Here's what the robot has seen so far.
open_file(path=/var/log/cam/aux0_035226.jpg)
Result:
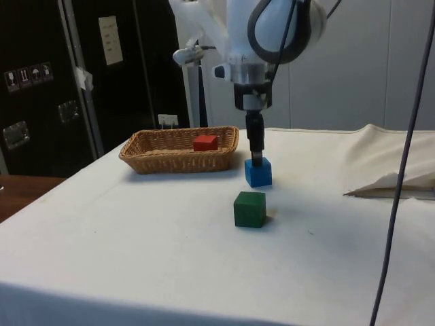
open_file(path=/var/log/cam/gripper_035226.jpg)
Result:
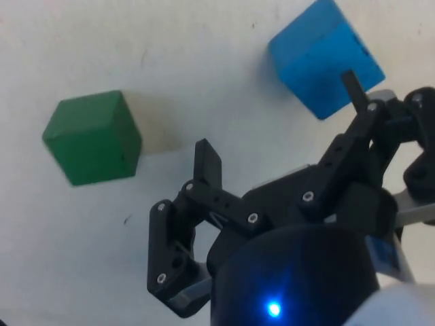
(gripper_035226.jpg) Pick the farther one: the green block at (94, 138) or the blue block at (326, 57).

green block

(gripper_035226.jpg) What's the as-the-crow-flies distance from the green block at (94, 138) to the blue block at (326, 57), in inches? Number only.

6.3

